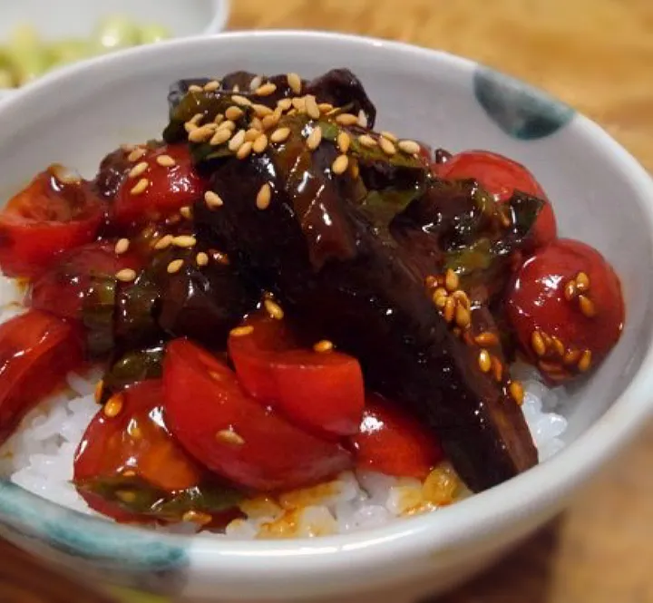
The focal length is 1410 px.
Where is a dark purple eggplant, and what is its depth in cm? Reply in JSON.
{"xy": [365, 292], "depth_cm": 20.7}
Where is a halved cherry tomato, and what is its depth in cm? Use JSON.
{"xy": [239, 426], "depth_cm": 20.6}
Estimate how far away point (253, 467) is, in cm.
20.7
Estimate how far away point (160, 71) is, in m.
0.288
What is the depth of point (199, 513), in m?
0.210
